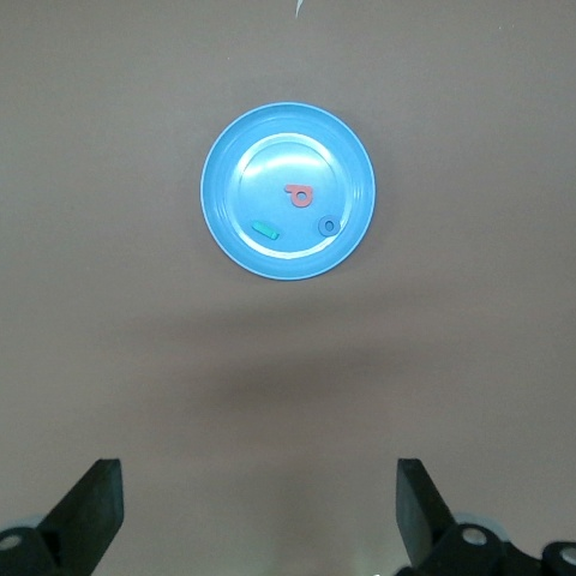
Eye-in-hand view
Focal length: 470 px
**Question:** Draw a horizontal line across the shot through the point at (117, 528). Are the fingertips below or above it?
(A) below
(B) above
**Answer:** (B)

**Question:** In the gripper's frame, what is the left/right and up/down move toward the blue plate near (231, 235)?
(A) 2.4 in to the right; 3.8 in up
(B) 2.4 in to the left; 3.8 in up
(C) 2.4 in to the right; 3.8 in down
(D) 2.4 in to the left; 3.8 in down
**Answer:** (B)

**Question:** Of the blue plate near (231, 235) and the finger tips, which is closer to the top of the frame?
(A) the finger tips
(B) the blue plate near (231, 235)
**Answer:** (B)

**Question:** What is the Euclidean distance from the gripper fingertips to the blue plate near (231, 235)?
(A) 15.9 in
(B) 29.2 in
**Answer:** (A)

